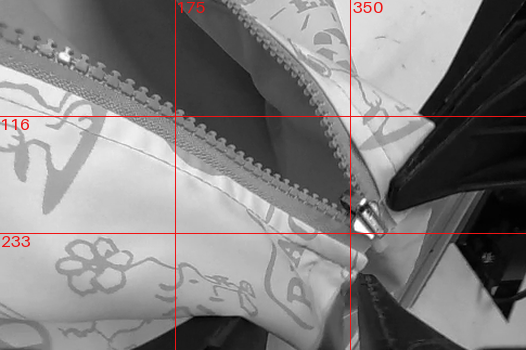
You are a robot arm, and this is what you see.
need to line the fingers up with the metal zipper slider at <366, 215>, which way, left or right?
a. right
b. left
a. right
